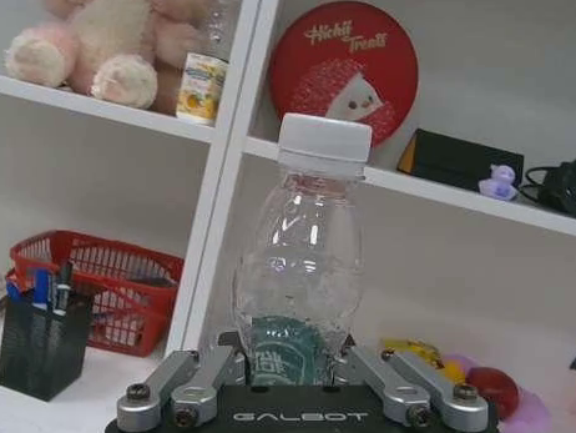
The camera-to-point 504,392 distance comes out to seventy-seven centimetres.
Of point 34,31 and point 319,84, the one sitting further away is point 319,84.
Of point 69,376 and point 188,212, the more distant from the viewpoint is point 188,212.
